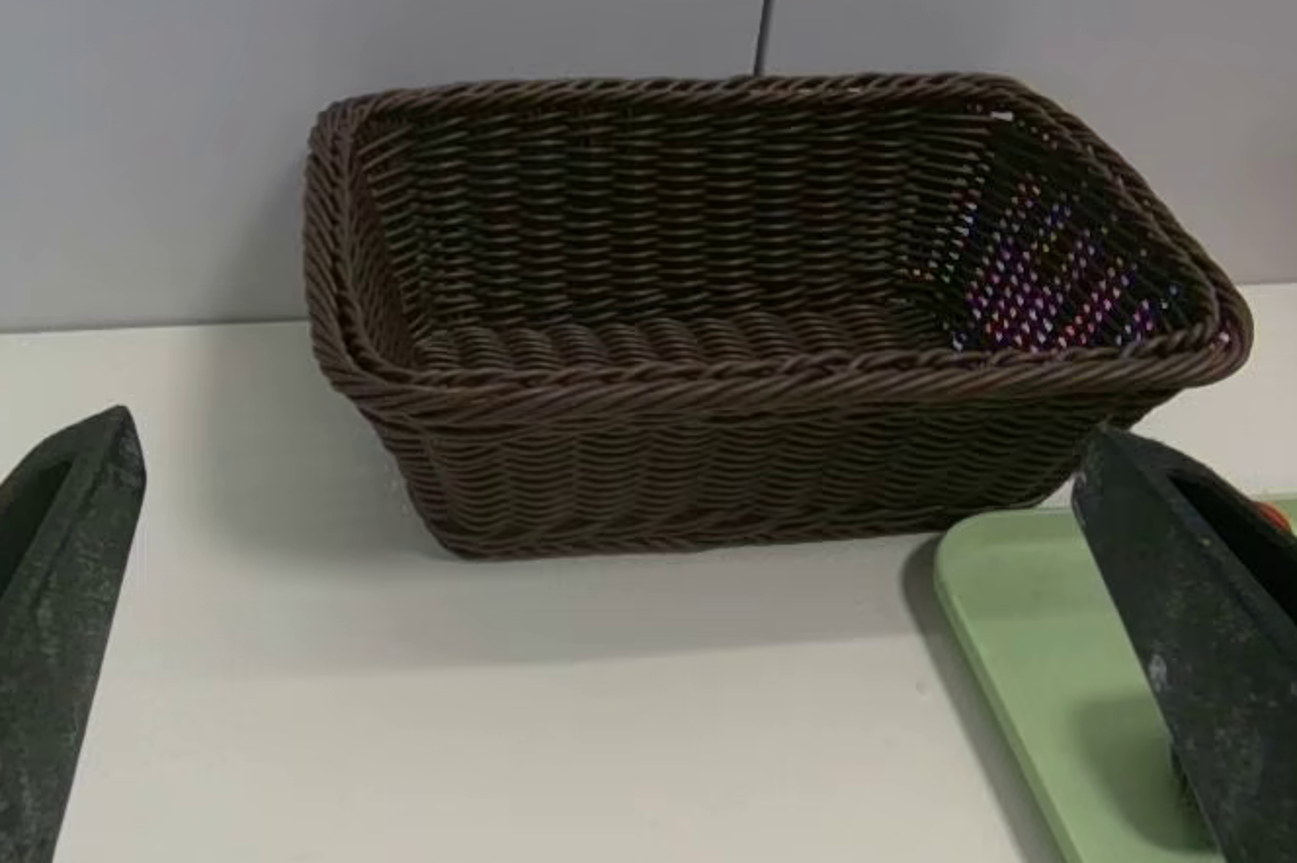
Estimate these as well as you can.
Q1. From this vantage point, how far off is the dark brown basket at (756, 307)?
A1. 552 mm, roughly.

